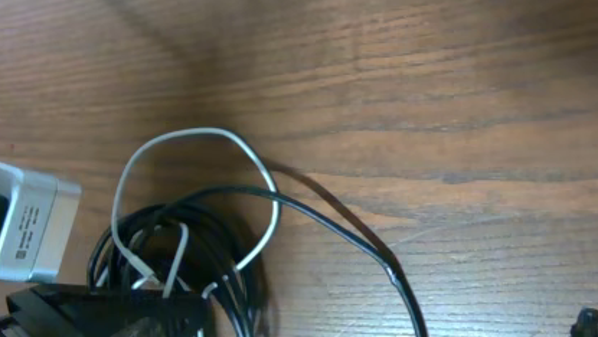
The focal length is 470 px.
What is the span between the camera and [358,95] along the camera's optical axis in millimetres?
256

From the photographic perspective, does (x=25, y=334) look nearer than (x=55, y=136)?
Yes

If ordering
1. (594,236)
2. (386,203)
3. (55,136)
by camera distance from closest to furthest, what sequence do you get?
(594,236), (386,203), (55,136)

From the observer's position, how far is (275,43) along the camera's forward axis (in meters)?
0.283

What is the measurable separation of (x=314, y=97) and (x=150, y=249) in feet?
0.488

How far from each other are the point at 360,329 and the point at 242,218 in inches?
3.81

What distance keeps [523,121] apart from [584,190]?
0.042 m

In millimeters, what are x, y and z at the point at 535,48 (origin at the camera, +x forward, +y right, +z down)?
(213, 112, -57)

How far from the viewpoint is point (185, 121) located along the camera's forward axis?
0.313 meters

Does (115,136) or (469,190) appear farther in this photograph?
(115,136)

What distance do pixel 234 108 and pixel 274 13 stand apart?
6.1 centimetres

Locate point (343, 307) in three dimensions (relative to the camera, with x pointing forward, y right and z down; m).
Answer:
(0.254, 0.025, 0.077)

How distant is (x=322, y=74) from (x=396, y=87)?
0.045m

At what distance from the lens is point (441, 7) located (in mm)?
236

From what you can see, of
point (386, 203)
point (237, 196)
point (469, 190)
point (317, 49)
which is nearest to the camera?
point (469, 190)

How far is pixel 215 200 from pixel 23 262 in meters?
0.120

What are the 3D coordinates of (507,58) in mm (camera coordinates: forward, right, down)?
(218, 101, -54)

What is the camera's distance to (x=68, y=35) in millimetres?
370

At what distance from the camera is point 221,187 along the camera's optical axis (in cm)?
29.3

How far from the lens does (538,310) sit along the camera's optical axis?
20.5cm

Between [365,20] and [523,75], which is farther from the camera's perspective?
[365,20]

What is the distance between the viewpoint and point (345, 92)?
260mm

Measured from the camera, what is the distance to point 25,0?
0.395m
